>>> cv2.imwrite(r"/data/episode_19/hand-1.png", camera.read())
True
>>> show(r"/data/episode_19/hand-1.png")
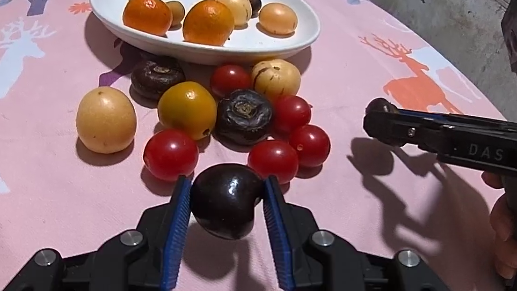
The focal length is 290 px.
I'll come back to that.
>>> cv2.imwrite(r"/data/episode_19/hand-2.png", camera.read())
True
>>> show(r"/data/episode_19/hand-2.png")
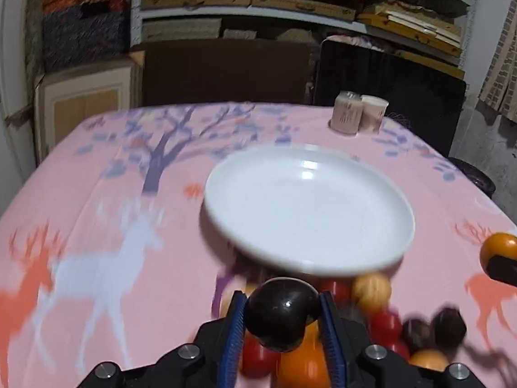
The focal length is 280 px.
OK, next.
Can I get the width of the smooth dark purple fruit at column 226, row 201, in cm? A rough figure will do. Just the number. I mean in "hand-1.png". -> 3
